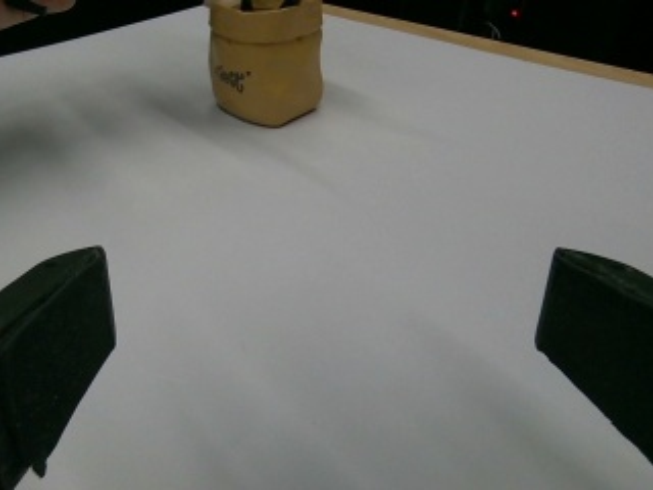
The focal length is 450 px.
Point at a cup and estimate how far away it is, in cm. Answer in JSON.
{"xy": [268, 68], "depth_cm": 28.6}
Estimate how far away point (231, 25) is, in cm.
27.8
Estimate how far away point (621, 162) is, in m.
0.26
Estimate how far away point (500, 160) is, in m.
0.27
